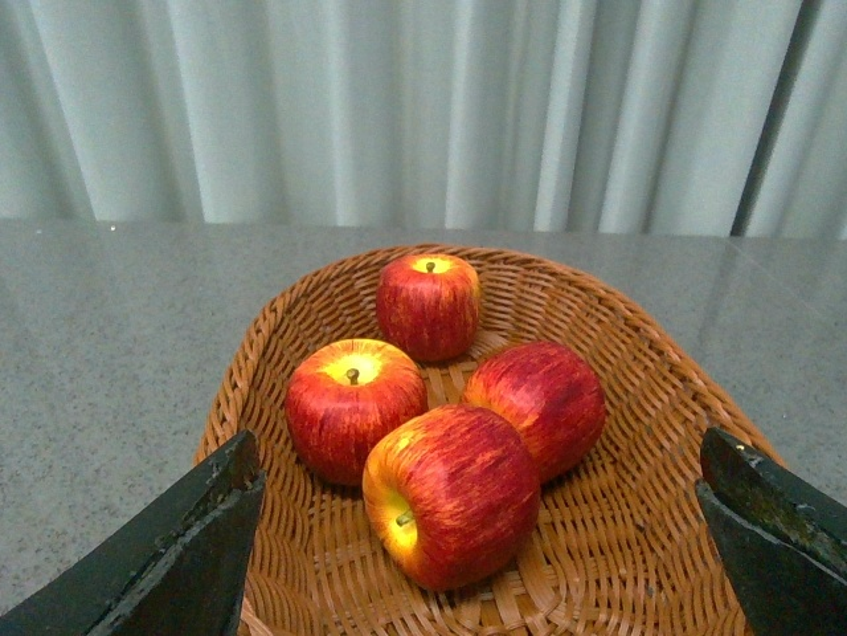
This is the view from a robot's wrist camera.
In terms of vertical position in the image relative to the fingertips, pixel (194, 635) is further down.
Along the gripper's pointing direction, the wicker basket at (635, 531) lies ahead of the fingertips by 9cm.
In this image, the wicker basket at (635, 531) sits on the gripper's right.
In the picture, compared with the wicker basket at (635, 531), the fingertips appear higher.
